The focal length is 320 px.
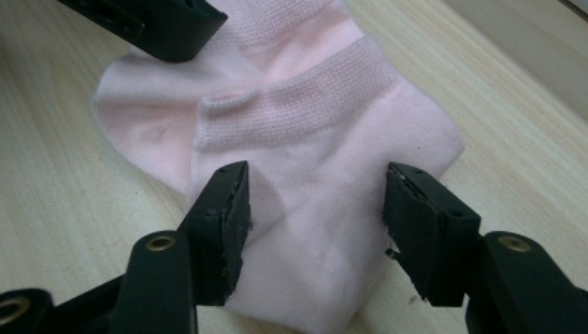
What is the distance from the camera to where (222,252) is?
0.212ft

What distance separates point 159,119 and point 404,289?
103mm

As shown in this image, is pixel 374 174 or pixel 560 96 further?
pixel 560 96

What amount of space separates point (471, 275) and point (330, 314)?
3.7 centimetres

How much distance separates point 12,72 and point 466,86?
0.655 feet

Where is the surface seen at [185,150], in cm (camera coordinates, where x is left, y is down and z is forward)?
(3.6, -0.5, 10.7)

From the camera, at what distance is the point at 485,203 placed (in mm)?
120

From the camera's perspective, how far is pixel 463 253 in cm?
6.5

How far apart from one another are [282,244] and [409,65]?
0.098 metres

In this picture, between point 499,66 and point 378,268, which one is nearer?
point 378,268

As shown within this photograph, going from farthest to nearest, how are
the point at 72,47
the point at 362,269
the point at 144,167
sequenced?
the point at 72,47
the point at 144,167
the point at 362,269

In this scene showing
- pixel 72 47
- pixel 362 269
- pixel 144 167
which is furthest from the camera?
pixel 72 47

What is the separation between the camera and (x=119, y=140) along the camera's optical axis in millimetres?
119

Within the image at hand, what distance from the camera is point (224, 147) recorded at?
10.0 cm

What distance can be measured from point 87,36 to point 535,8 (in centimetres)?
20.8

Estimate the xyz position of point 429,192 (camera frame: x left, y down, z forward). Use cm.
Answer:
(-3.1, 0.6, 7.4)

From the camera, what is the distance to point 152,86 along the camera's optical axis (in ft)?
0.342

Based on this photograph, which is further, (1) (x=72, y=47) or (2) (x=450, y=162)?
(1) (x=72, y=47)

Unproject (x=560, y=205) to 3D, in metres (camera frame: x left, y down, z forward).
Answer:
(-0.100, 0.014, 0.120)

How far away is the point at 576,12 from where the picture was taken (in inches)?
5.76

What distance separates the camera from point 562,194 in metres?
0.121

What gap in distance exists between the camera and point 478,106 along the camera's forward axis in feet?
0.435

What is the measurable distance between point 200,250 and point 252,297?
0.105 feet
